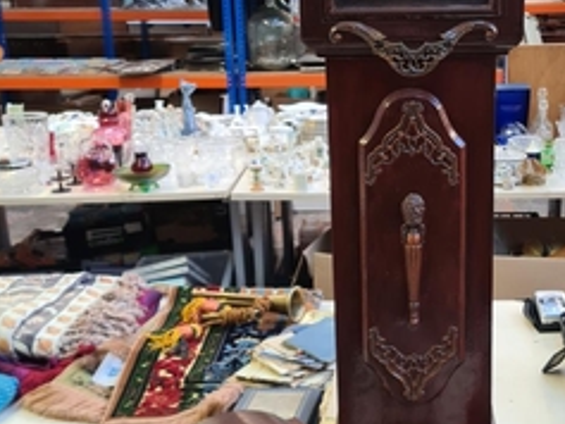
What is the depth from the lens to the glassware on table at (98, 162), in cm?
323.6
